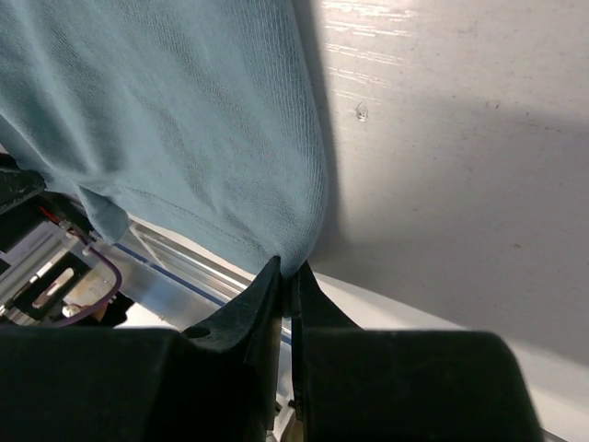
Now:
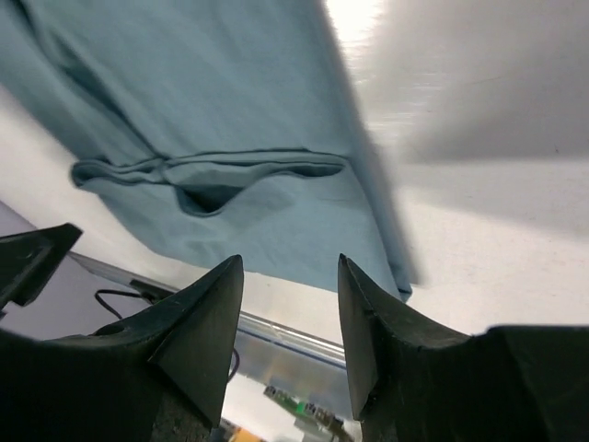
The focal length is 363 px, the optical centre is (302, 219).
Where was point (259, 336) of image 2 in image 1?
[134, 252]
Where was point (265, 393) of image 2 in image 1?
hidden
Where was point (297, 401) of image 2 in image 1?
hidden
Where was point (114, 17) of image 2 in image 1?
out of view
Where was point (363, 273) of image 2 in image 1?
on the gripper
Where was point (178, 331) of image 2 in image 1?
on the gripper
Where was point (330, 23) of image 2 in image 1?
out of view
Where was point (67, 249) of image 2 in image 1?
out of view
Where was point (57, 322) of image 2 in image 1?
out of view
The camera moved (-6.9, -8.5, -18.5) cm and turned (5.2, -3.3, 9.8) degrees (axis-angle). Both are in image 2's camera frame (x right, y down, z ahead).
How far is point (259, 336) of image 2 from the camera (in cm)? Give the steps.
Match in image 1: (134, 252)
Lens distortion: small
Corrected for the turn = (134, 252) rotated by (-5.2, 3.3, -9.8) degrees = (167, 311)
Disparity in x = 167 − 259 = -92 px
Pixels from centre = 167 − 302 = -135 px
Depth = (focal length × move right − pixels from centre × move ahead) ÷ disparity = (363 × (-6.9) − (-135) × (-18.5)) ÷ (-92) = (-2504.7 − 2497.5) ÷ (-92) = -5002.2 ÷ (-92) = 54.4 cm
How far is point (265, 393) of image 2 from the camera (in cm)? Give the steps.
Match in image 1: hidden, so can't triangulate
Estimated depth ≈ 98.2 cm
